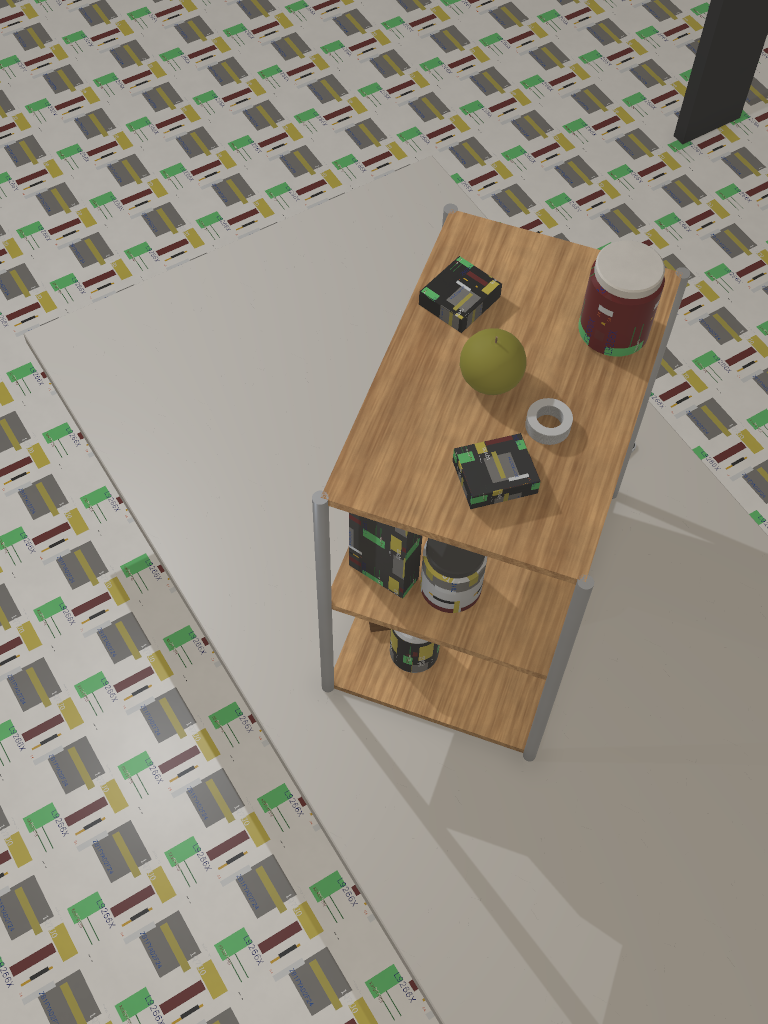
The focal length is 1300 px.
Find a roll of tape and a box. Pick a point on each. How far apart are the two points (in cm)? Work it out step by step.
Roll of tape: pixel (552, 410), depth ≈ 154.3 cm
Box: pixel (496, 471), depth ≈ 147.7 cm
Difference in the image plane ≈ 10.3 cm
Depth difference = 154.3 − 147.7 = 6.6 cm
Total distance = √(difference in the image plane² + depth difference²) = √(10.3² + 6.6²) = 12.2 cm
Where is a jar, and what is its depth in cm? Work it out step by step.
Position in the image: (621, 298)
Edges: (604, 354), (638, 242)
Size in the image = √((638 − 604)² + (354 − 242)²) = 117 px
Real size ≈ 14.0 cm
Distance from the camera = focal length × real size ÷ size in the image = 1300 × 14.0 ÷ 117 = 155.6 cm
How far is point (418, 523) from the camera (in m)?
1.472
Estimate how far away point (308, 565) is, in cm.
205.3
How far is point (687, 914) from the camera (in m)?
1.785
